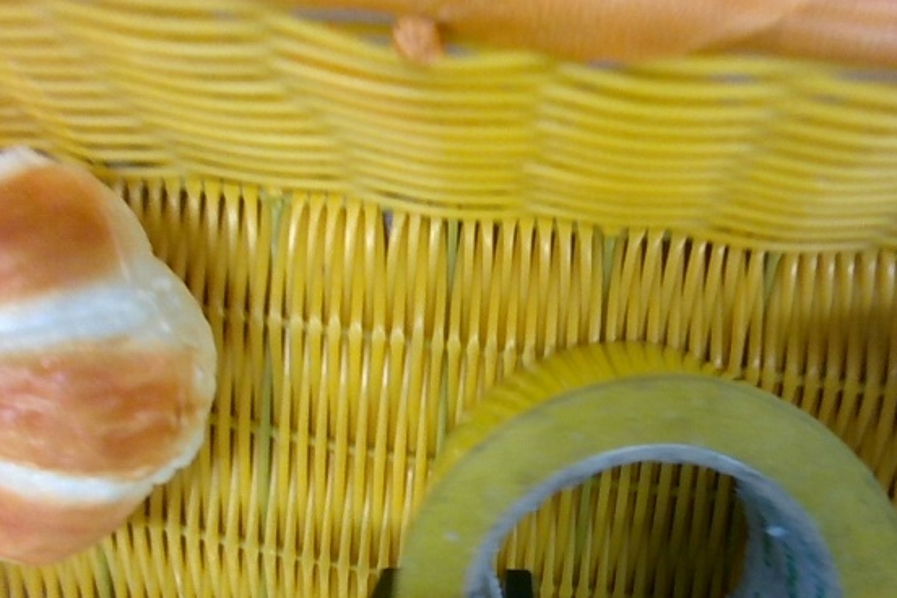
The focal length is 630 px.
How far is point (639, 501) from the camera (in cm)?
18.0
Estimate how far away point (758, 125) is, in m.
0.12
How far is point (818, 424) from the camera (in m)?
0.12
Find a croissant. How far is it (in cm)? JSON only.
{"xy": [91, 342], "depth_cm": 12.8}
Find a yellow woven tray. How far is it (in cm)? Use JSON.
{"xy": [387, 231], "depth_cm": 16.8}
